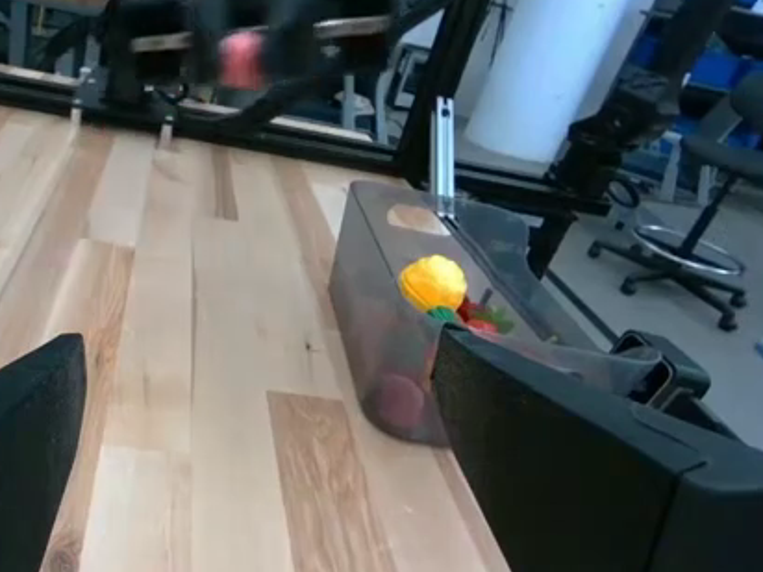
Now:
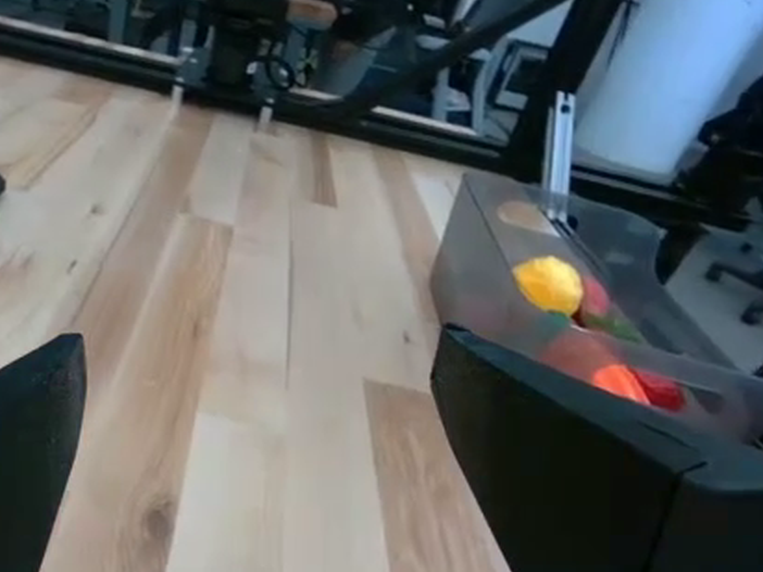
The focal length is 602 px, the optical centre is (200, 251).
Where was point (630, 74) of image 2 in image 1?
[510, 73]
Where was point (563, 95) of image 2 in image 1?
[443, 99]
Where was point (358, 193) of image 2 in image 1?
[258, 205]
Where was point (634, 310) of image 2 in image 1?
[514, 299]
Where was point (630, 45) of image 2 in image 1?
[507, 46]
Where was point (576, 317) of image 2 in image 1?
[461, 311]
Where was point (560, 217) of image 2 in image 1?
[449, 214]
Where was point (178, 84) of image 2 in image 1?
[76, 106]
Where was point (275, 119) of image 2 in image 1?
[175, 136]
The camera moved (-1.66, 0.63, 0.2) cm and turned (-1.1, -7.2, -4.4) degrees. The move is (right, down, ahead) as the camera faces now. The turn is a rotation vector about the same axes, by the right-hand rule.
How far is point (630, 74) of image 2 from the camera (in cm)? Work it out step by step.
In image 1: (510, 73)
Lens distortion: small
Without the rotation = (510, 73) rotated by (1.1, 7.2, 4.4) degrees = (630, 75)
Disparity in y = 75 - 74 = 1 px, too small to triangulate
Depth ≈ 411.3 cm
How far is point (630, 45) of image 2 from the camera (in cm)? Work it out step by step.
In image 1: (507, 46)
Lens distortion: small
Without the rotation = (507, 46) rotated by (1.1, 7.2, 4.4) degrees = (629, 46)
Disparity in x = 629 - 630 = -1 px, too small to triangulate
Depth ≈ 408.4 cm
